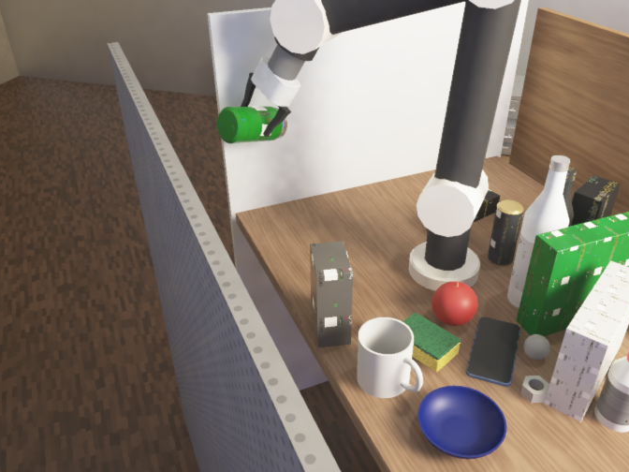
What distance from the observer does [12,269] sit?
2392 millimetres

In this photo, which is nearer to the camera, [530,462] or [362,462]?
[530,462]

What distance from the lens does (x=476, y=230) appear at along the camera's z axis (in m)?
1.34

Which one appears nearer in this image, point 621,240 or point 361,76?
point 621,240

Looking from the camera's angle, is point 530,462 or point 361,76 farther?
point 361,76

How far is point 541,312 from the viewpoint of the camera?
100.4 centimetres

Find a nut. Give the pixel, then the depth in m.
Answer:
(534,393), 0.912 m

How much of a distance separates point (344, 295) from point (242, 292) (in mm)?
484

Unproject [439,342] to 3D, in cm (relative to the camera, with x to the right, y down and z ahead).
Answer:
(21.2, 18.0, 99.2)

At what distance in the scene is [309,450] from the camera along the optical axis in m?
0.37

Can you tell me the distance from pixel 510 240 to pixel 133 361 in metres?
1.32

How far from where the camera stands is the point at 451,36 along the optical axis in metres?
1.40

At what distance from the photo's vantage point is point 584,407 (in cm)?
87.3

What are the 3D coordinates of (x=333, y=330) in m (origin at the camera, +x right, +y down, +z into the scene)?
(0.034, 0.162, 1.015)

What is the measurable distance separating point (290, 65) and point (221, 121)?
0.599 feet

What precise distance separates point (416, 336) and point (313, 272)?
0.21 m

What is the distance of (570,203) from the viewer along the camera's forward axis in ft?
3.64

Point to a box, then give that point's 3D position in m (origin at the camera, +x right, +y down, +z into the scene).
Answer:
(593,339), at (0.392, 0.145, 0.811)

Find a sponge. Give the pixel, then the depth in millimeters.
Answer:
(431, 342), 993 millimeters

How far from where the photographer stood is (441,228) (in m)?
1.09
